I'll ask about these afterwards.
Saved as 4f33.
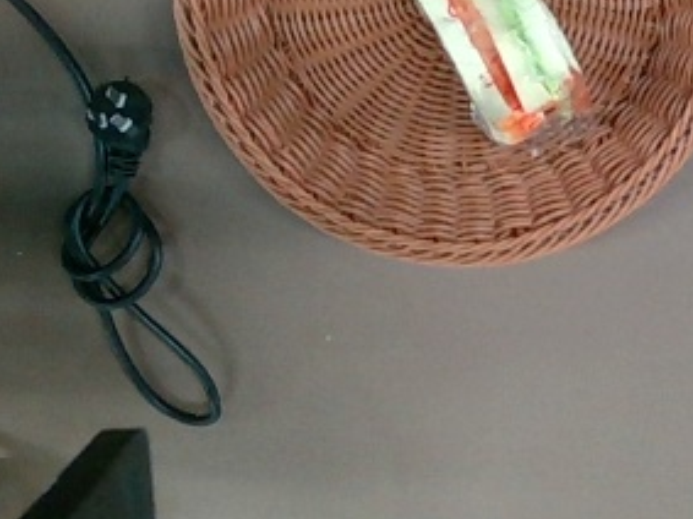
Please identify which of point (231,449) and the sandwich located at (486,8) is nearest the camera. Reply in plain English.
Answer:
The sandwich located at (486,8) is the nearer one.
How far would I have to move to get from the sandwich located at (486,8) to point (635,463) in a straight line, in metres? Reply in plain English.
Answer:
Roughly 0.336 m in a straight line.
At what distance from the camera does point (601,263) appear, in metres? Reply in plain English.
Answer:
It's about 0.566 m away.
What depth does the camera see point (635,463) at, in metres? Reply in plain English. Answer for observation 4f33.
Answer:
0.615 m or so.
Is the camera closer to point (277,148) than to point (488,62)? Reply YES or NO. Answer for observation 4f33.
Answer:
NO.
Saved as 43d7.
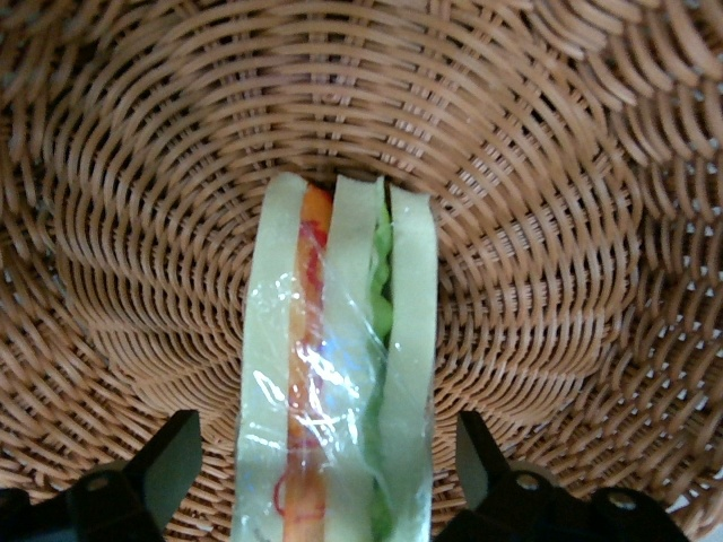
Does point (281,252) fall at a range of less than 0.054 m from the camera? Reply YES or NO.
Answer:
NO.
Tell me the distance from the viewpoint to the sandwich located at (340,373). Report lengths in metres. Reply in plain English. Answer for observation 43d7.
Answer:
The camera is 0.108 m from the sandwich located at (340,373).
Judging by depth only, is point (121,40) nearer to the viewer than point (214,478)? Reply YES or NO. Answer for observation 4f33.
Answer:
YES.
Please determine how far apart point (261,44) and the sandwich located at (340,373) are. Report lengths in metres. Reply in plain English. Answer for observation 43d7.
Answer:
Around 0.091 m, point to point.
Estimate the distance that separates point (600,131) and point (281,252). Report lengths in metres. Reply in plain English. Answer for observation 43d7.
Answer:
Roughly 0.096 m.
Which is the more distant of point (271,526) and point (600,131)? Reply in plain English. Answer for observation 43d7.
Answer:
Point (600,131) is further away.
